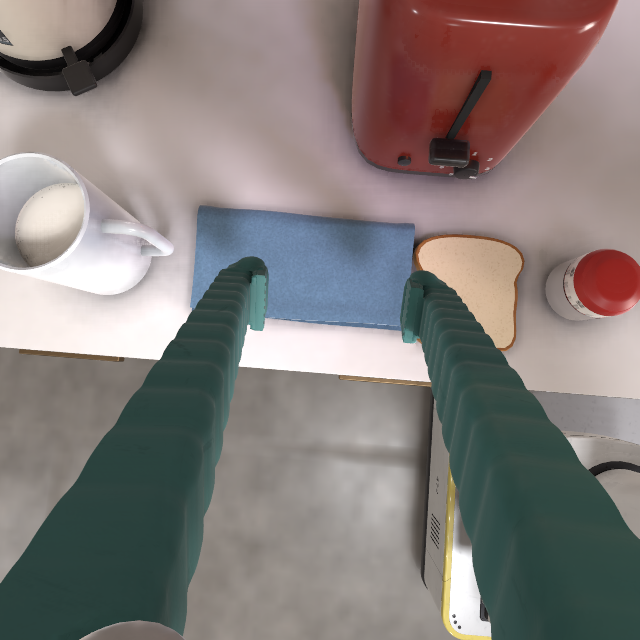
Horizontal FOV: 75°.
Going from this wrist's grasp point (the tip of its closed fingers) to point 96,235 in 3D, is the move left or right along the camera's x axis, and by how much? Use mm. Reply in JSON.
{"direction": "left", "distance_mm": 183}

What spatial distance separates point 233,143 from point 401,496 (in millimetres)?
1180

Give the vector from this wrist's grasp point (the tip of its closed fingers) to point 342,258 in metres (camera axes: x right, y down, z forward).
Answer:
(0.012, -0.046, 0.119)

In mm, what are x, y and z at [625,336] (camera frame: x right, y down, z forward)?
(313, 17, 425)

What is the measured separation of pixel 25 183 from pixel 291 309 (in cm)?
24.6

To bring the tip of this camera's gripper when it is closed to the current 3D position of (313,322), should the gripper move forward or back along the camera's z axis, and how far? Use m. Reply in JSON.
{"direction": "forward", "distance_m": 0.117}

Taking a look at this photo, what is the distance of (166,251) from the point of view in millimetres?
377

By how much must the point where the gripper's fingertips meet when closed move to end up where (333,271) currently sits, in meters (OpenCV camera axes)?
(0.003, -0.033, 0.118)

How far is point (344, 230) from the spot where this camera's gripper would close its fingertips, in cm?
14.2

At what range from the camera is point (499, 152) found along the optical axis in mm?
383

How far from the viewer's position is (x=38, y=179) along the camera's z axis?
1.119 ft

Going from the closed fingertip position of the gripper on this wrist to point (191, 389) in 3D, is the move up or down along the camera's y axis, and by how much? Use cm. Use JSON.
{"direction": "down", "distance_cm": 3.6}

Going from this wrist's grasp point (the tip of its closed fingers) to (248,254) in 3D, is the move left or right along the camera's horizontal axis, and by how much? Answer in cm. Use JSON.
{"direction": "left", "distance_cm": 8.4}

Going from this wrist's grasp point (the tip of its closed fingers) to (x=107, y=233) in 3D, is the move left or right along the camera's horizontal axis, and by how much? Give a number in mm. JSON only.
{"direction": "left", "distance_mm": 182}

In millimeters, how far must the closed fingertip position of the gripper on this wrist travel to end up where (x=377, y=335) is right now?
135

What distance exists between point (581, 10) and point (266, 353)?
0.351 meters

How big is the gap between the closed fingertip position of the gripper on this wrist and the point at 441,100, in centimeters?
16.9

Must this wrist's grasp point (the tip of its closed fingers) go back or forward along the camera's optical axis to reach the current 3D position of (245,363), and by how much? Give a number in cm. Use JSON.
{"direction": "forward", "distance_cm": 11.9}

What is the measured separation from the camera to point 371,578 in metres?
1.273

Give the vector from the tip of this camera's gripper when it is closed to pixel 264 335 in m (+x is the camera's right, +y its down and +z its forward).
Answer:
(-0.068, 0.032, 0.121)
